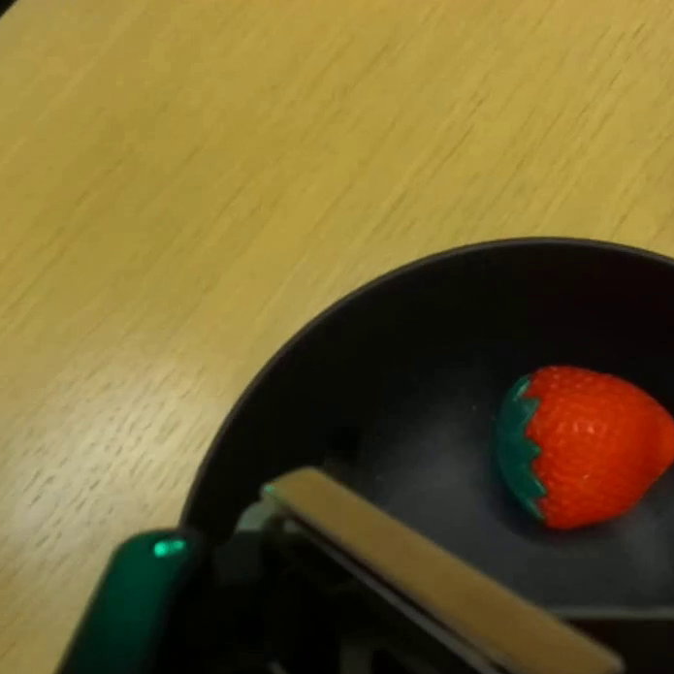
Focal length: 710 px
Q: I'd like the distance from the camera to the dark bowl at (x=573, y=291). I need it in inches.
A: The camera is 7.3in from the dark bowl at (x=573, y=291).
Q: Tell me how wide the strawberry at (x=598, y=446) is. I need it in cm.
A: I'd estimate 4.7cm.
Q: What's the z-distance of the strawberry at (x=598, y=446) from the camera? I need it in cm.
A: I'd estimate 19.0cm.
